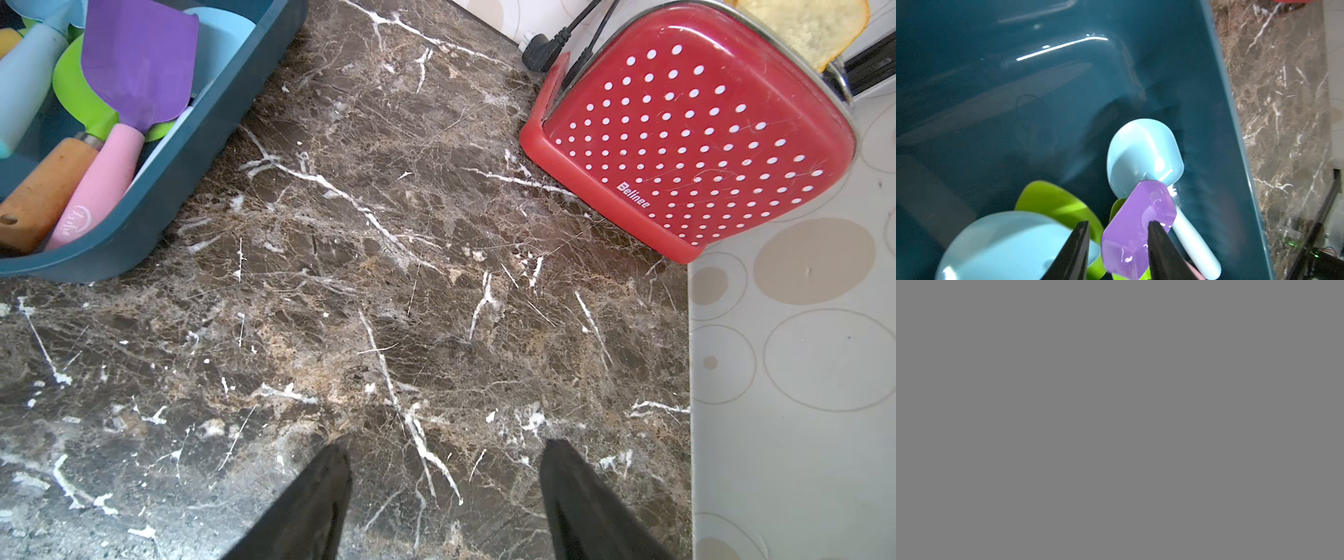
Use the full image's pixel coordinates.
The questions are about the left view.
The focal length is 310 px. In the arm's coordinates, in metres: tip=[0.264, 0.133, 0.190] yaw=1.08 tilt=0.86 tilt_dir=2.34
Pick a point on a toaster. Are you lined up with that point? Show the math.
Toaster: pixel (703, 135)
Going straight down, the gripper lands at: (374, 419)
Gap right in the picture ≈ 0.259 m
Gap up in the picture ≈ 0.227 m
Picture right, in the arm's axes = (cos(yaw), sin(yaw)) = (cos(1.08), sin(1.08)) = (0.471, 0.882)
Picture up, in the arm's axes = (-sin(yaw), cos(yaw)) = (-0.882, 0.471)
Move = gap right × picture right + gap up × picture up = 0.259 × (0.471, 0.882) + 0.227 × (-0.882, 0.471) = (-0.078, 0.335) m
New position = tip + move = (0.264, 0.133) + (-0.078, 0.335) = (0.186, 0.468) m
Length of the move = √((-0.078)² + 0.335²) = 0.344 m
Lined up (within 0.02 m)? 0.344 ≥ 0.02, so no
